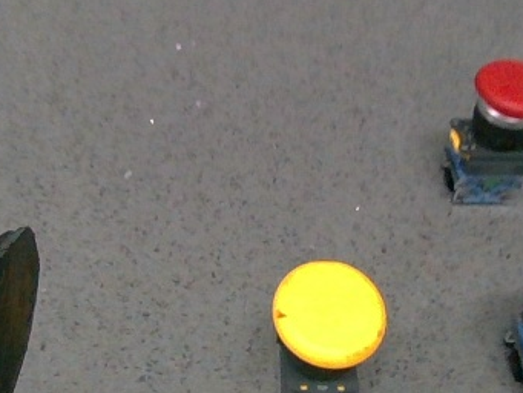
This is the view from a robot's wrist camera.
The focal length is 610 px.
**Question:** What's the camera's distance to the yellow button @ [327, 307], in m?
**Answer:** 0.206 m

**Question:** How wide is the yellow button @ [327, 307] where the fingers would close on it, in m?
**Answer:** 0.038 m

